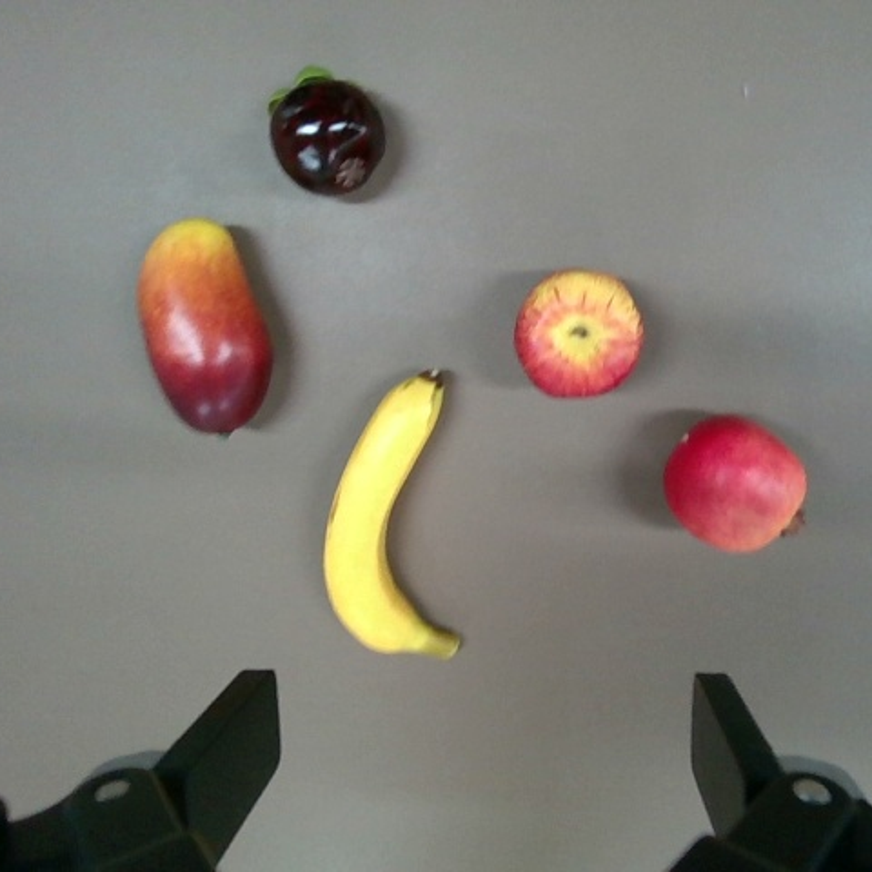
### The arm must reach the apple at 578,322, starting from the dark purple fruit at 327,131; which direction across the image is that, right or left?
Right.

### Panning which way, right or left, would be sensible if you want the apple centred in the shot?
Right.

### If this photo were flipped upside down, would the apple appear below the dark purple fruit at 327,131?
No.

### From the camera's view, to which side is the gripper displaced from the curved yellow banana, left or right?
Right.

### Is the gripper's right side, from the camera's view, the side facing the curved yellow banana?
No.

